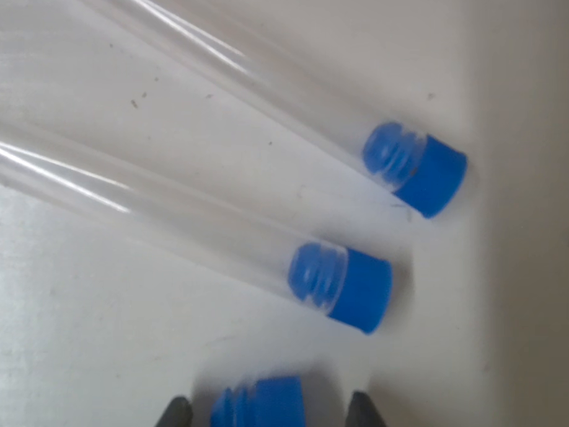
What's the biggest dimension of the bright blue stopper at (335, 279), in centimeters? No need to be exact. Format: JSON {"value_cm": 2}
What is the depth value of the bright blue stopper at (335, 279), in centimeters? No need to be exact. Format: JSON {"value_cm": 9}
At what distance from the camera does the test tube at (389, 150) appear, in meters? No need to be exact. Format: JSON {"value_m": 0.10}
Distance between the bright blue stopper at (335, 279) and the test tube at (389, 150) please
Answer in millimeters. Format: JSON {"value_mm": 31}
